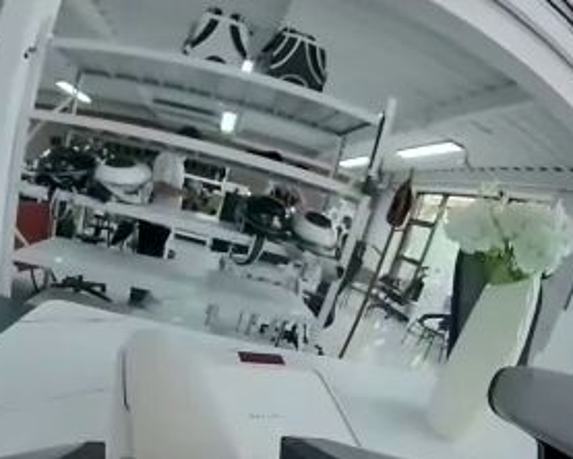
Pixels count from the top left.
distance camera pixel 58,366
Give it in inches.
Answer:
8.4in.
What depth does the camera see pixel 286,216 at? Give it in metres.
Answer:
1.858m.
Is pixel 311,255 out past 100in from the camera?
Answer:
No.
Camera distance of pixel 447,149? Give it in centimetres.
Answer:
348.0cm.
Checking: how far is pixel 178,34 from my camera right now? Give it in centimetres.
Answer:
311.0cm.
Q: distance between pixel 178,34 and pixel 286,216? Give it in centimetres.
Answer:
269.1cm.
